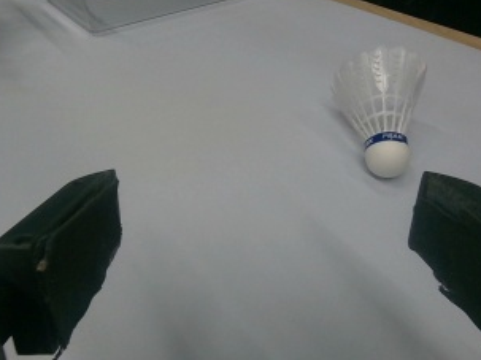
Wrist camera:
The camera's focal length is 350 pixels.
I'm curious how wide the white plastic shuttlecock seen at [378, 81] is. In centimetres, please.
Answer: 5.0 cm.
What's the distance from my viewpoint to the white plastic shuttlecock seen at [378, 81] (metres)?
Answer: 0.219 m.
